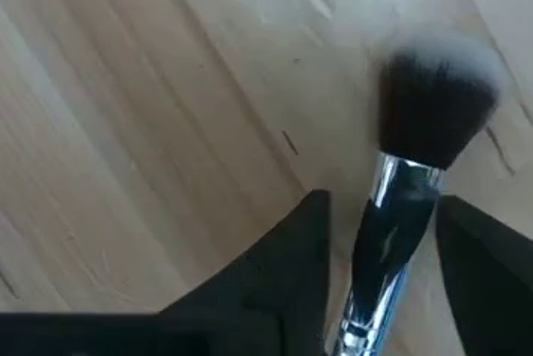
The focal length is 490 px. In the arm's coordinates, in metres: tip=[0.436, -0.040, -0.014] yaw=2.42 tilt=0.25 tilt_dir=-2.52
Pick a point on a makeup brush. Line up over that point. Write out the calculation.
Makeup brush: at (415, 161)
Where the gripper would land: (384, 209)
Gap right in the image: about 0.005 m
Gap up in the image: about 0.012 m
Image right, in the arm's axes = (cos(yaw), sin(yaw)) = (cos(2.42), sin(2.42)) = (-0.751, 0.661)
Image up, in the arm's axes = (-sin(yaw), cos(yaw)) = (-0.661, -0.751)
Move = gap right * image right + gap up * image up = 0.005 * (-0.751, 0.661) + 0.012 * (-0.661, -0.751) = (-0.012, -0.006) m
Target = tip + move = (0.436, -0.040) + (-0.012, -0.006) = (0.424, -0.046) m
Length of the move = sqrt((-0.012)^2 + (-0.006)^2) = 0.013 m
Lined up to begin with (within 0.02 m)? 0.013 < 0.02, so yes
